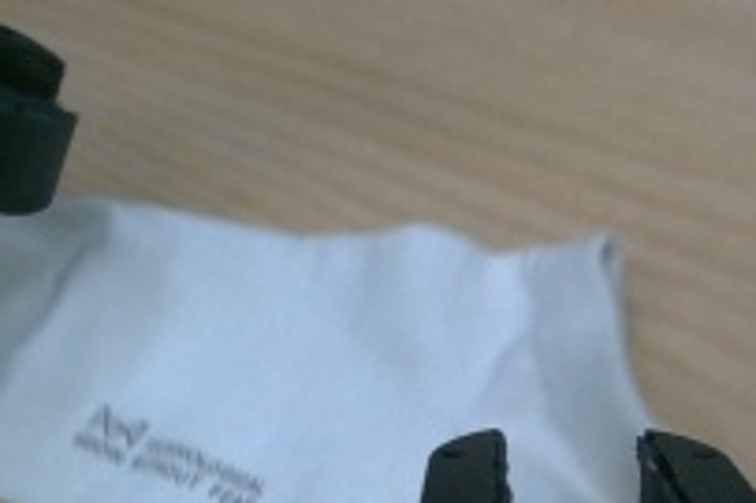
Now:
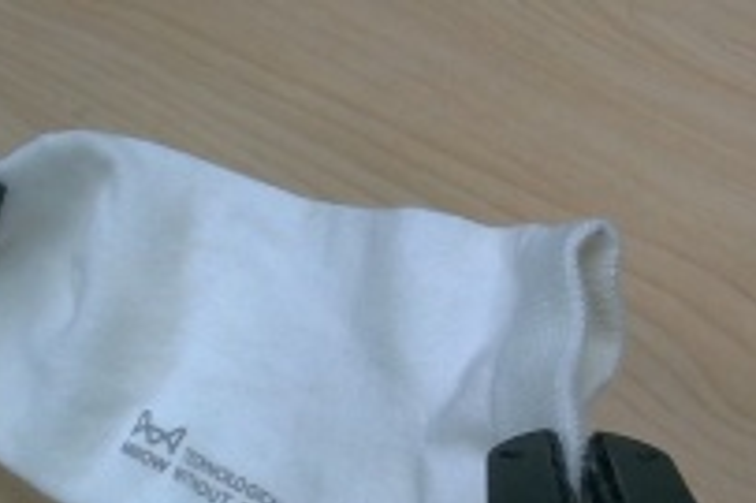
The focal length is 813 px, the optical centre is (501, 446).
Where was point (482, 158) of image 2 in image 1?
[553, 118]
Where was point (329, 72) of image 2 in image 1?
[330, 36]
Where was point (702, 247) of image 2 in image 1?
out of view
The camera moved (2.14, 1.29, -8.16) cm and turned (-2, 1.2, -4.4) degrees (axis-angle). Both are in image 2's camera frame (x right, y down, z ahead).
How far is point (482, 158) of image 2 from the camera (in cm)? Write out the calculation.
In image 1: (553, 118)
Lens distortion: small
With the camera's turn undone = (553, 118) rotated by (2, -1.2, 4.4) degrees = (563, 89)
Parallax in x = 563 - 482 = 81 px
Pixels from centre = 563 - 501 = 62 px
Depth = (focal length × move right - pixels from centre × move ahead) / parallax = (813 × 2.14 - 62 × (-8.16)) / 81 = (1739.82 - (-505.92)) / 81 = 2245.74 / 81 = 27.7 cm
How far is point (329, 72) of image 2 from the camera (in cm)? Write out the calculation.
In image 1: (330, 36)
Lens distortion: small
With the camera's turn undone = (330, 36) rotated by (2, -1.2, 4.4) degrees = (343, -15)
Parallax in y = -15 - 72 = -87 px
Pixels from centre = -15 - 446 = -461 px
Depth = (focal length × move down - pixels from centre × move ahead) / parallax = (813 × 1.29 - (-461) × (-8.16)) / (-87) = (1048.77 - 3761.76) / (-87) = -2712.99 / (-87) = 31.2 cm
